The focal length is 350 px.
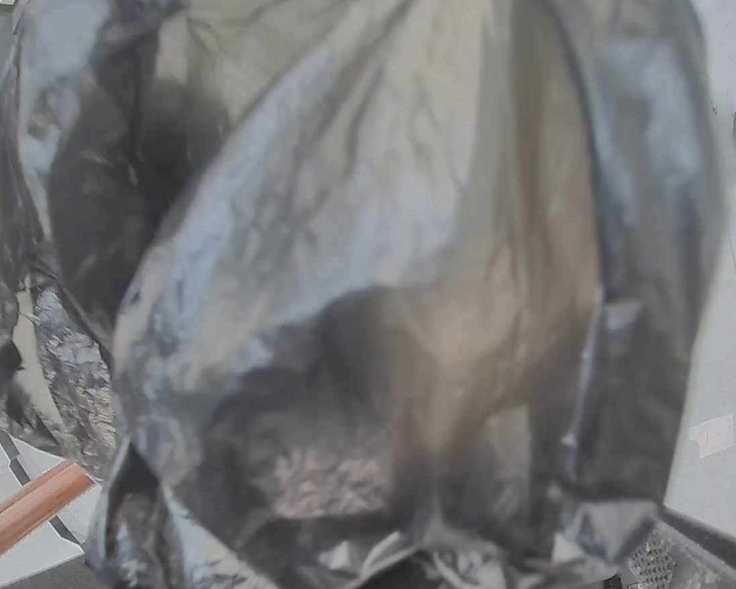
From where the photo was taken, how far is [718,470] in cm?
24.6

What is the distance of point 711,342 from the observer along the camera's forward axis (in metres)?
0.239

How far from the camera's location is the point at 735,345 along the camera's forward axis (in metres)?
0.226

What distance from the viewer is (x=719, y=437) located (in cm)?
24.5

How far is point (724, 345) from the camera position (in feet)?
0.760

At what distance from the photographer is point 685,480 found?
27.0 centimetres
